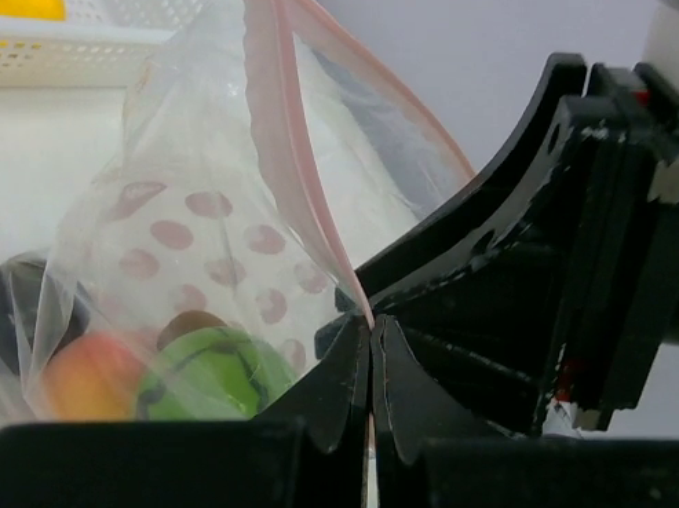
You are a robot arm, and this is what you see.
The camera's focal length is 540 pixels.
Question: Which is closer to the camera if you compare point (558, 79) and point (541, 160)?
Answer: point (541, 160)

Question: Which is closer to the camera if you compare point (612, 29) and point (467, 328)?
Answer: point (467, 328)

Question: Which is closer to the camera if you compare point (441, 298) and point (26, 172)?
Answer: point (441, 298)

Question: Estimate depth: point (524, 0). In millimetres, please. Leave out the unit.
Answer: 606

